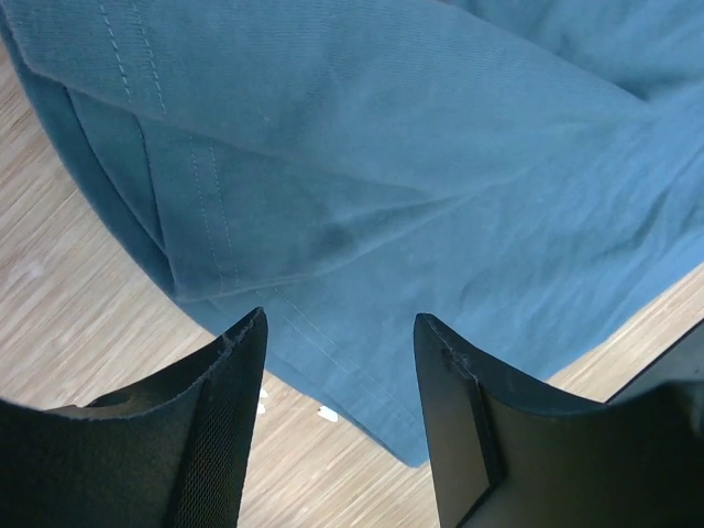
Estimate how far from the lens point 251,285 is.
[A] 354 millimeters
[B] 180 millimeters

B

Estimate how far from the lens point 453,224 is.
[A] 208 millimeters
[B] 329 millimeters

A

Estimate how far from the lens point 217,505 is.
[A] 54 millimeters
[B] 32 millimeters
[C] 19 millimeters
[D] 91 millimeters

D

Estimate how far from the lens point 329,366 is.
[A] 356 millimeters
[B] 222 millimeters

B

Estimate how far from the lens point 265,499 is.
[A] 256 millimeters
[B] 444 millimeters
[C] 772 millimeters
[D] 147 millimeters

A

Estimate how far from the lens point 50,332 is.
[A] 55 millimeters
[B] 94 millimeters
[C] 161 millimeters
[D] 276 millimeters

C

